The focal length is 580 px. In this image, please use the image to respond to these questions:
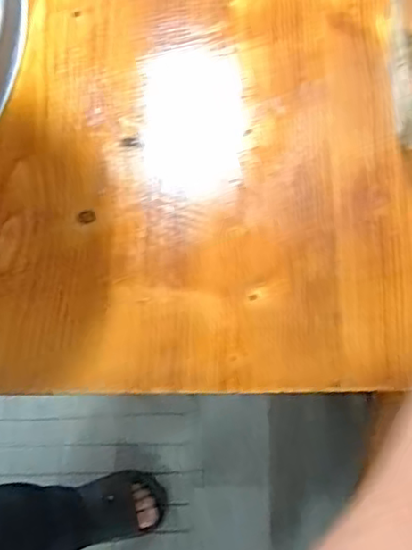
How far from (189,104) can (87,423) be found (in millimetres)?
790

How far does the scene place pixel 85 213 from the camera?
0.521 meters

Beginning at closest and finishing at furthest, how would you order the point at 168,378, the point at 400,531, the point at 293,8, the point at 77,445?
the point at 400,531, the point at 168,378, the point at 293,8, the point at 77,445

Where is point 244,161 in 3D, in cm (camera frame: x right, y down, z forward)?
(3.6, -10.5, 51.8)

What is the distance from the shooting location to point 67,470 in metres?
1.144

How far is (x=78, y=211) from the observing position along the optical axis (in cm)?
52.3

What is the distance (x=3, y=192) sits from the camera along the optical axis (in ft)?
1.732

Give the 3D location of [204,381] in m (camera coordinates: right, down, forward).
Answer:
(0.001, 0.085, 0.486)

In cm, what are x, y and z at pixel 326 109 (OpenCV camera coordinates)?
(11.3, -15.6, 51.7)

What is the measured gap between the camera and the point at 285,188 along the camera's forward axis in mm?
508

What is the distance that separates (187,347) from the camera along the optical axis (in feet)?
1.610

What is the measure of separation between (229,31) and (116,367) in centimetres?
33.2

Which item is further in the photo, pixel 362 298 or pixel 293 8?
pixel 293 8

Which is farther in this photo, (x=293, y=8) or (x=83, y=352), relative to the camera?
(x=293, y=8)

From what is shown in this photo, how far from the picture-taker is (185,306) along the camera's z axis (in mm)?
497

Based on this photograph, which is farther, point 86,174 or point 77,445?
point 77,445

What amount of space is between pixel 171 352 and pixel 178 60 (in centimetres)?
27.4

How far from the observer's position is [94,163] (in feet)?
1.729

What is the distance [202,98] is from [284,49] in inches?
3.77

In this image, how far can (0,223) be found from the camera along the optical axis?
0.523 metres

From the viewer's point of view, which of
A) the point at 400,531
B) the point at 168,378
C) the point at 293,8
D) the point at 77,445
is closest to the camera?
the point at 400,531

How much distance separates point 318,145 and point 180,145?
128 mm
